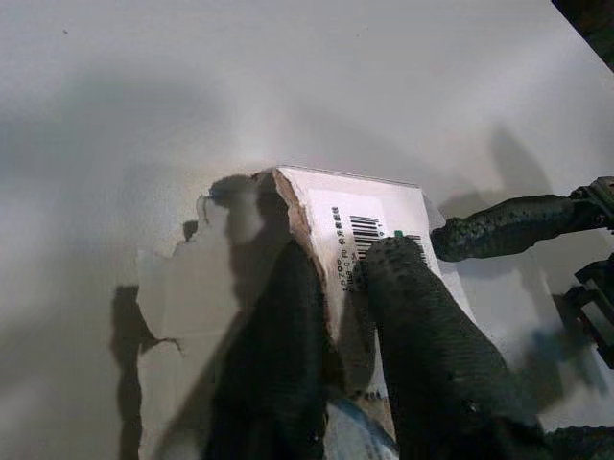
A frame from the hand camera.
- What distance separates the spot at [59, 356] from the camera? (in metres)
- 0.088 m or so.
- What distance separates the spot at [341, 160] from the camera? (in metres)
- 0.160 m or so.
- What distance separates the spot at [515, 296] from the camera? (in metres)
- 0.179 m or so.
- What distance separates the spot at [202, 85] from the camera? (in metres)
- 0.139 m or so.
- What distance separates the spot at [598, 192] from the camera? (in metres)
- 0.184 m or so.
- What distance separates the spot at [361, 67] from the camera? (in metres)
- 0.190 m or so.
